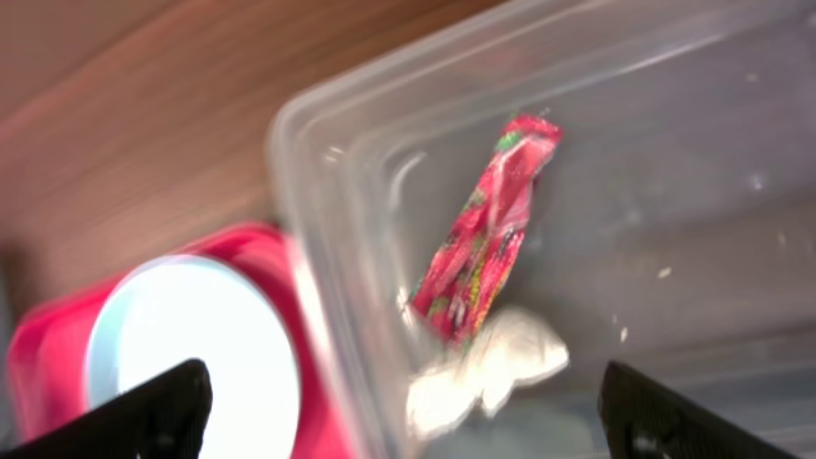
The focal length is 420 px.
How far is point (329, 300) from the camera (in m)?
0.18
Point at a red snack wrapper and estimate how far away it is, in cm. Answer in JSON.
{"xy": [460, 286], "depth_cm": 23.5}
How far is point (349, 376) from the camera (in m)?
0.18
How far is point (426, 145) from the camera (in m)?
0.27
